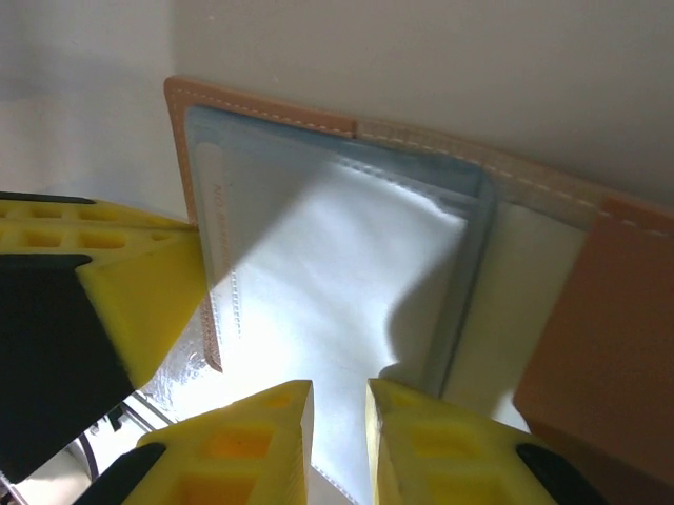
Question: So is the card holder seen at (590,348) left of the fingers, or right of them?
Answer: Right.

